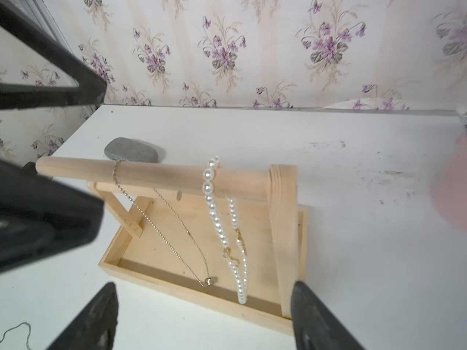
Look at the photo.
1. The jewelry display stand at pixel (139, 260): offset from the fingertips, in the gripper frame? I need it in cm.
Left by 10.4 cm, down by 24.9 cm, forward by 23.6 cm.
